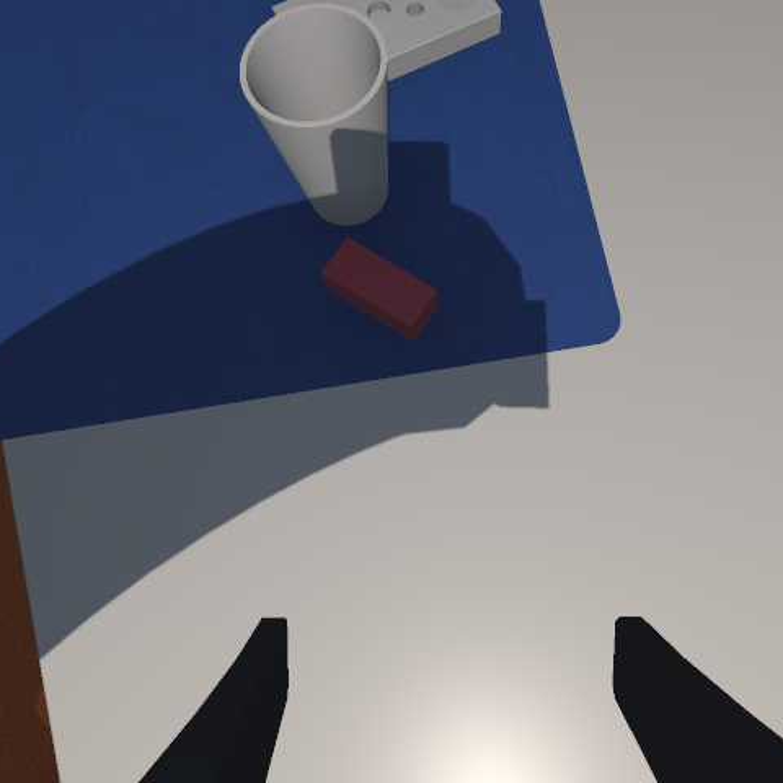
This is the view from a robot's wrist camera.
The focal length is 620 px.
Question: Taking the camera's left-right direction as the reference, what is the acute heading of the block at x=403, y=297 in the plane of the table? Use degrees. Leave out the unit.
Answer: 35

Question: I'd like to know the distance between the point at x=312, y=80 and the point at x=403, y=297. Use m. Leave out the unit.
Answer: 0.124

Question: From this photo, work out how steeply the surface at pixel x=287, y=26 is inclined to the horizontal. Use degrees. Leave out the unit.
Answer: 83

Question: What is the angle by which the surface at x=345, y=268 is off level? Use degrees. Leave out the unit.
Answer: 0

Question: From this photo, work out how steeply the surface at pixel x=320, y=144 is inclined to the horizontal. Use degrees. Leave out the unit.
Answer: 84

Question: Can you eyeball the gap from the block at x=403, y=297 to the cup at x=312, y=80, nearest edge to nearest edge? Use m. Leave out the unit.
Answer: 0.019

